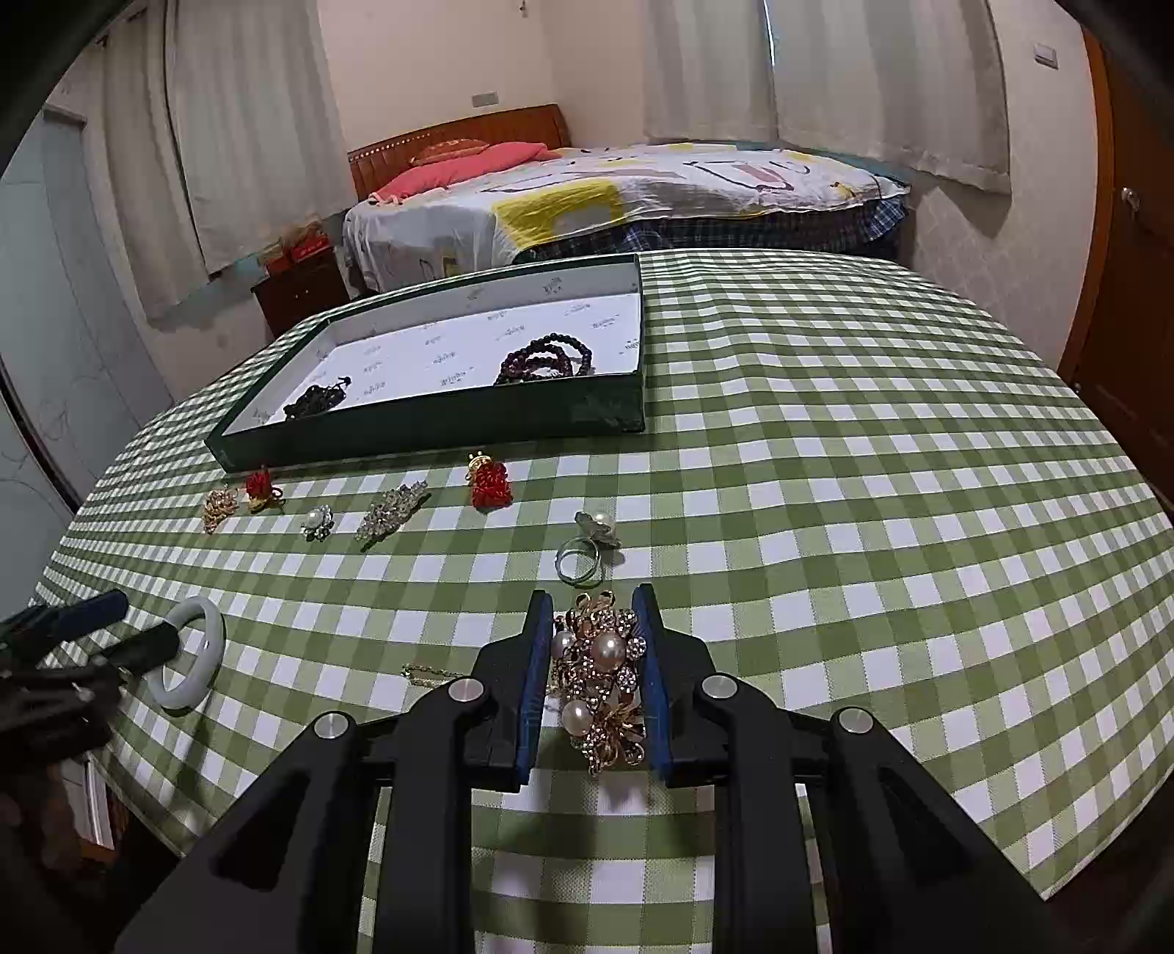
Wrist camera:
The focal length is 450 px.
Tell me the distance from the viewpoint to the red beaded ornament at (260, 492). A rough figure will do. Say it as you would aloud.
Twenty-three centimetres
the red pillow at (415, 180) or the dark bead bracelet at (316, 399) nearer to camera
The dark bead bracelet
